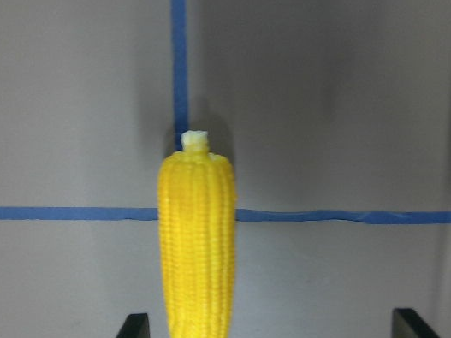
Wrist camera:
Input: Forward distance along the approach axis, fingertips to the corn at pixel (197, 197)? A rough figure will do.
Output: 8 centimeters more.
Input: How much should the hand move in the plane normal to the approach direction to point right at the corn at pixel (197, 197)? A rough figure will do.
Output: In gripper coordinates, pointing the fingers straight at the corn at pixel (197, 197) calls for a shift of 4 centimeters to the left and 4 centimeters up.
